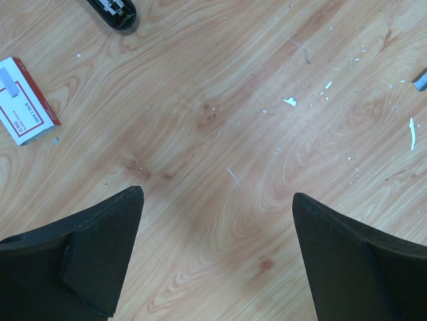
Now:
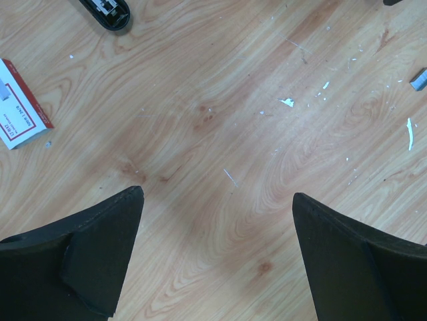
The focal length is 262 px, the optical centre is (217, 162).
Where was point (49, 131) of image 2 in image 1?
[56, 128]
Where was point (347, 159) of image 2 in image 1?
[349, 158]
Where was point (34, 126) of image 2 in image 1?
[42, 122]
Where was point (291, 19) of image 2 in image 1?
[295, 19]
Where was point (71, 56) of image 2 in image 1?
[78, 55]
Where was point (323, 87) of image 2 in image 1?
[326, 87]
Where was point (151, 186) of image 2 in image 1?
[154, 183]
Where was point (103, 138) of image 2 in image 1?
[108, 135]
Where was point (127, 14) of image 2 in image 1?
[134, 14]
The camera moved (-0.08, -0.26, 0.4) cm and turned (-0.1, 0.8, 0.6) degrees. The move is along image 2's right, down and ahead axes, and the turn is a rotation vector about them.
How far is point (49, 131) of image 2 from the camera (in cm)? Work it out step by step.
Same point in image 1: (56, 128)
Lens distortion: small
Corrected for the turn = (56, 128) rotated by (0.1, -0.8, -0.6) degrees = (51, 129)
Disparity in x = 51 - 49 = 2 px, too small to triangulate
Depth by eye ≈ 24.1 cm
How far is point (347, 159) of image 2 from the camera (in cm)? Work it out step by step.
Same point in image 1: (349, 158)
Lens distortion: small
Corrected for the turn = (349, 158) rotated by (0.1, -0.8, -0.6) degrees = (344, 156)
Disparity in x = 344 - 347 = -3 px, too small to triangulate
Depth by eye ≈ 27.0 cm
